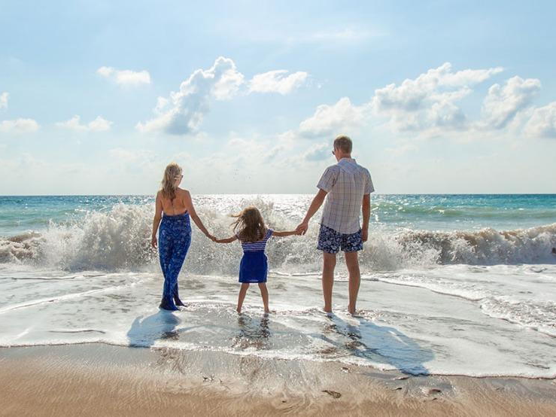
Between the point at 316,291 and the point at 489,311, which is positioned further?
the point at 316,291

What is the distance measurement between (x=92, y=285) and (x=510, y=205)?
40629 mm

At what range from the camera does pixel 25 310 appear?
569cm

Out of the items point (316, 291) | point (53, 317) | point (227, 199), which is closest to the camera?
point (53, 317)

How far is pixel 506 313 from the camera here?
5.99 m

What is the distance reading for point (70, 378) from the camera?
3502 mm

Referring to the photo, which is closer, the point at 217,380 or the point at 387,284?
the point at 217,380

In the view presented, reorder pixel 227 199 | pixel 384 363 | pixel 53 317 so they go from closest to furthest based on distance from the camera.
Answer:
pixel 384 363, pixel 53 317, pixel 227 199

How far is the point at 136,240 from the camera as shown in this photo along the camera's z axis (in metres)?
11.4

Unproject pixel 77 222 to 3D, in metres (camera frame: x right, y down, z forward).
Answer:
(-5.38, 0.37, 13.01)

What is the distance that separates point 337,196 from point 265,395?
2695 mm

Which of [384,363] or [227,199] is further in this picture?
[227,199]

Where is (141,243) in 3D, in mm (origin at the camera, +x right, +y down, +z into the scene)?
(-3203, 823, 11483)

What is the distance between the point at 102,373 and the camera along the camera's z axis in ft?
11.8

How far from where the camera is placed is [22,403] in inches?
121

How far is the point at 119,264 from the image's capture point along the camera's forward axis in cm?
1104

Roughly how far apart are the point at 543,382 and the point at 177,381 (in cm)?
263

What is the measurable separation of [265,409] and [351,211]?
284 centimetres

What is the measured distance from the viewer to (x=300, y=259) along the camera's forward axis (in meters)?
11.1

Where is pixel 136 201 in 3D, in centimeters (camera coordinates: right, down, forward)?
(-1921, -96, 6630)

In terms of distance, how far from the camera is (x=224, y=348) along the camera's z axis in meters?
4.26

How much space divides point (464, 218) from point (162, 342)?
72.4 ft

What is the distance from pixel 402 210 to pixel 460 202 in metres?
21.3
